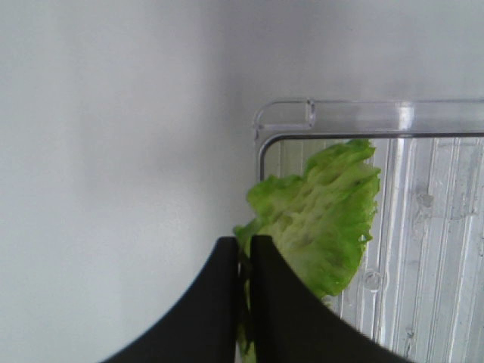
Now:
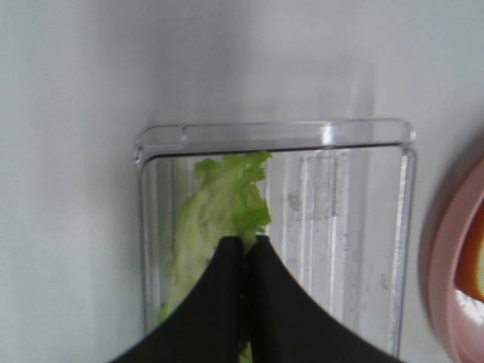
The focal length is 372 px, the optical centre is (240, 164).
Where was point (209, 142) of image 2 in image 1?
[330, 123]
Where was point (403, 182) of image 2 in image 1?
out of view
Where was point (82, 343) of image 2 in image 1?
hidden
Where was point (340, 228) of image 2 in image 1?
[478, 229]
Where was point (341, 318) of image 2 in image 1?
[467, 332]
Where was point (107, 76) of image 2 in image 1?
[226, 47]
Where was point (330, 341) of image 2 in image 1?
on the gripper
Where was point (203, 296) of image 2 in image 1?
on the gripper
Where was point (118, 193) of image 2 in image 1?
[230, 175]
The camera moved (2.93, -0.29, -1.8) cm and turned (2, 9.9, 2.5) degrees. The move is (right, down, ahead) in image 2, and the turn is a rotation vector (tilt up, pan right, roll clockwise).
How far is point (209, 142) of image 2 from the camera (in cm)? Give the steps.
In image 1: (330, 123)
Lens distortion: small
With the camera's turn undone = (330, 123) rotated by (-2, -9.9, -2.5) degrees = (262, 135)
Parallax in x = 262 - 209 = 53 px
Pixels from centre = 262 - 240 = 22 px
Depth = (focal length × move right - pixels from centre × move ahead) / parallax = (372 × 2.93 - 22 × (-1.8)) / 53 = (1089.96 - (-39.6)) / 53 = 1129.56 / 53 = 21.3 cm
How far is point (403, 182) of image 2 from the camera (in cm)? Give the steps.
In image 1: out of view, so can't triangulate
Depth by eye ≈ 24.9 cm
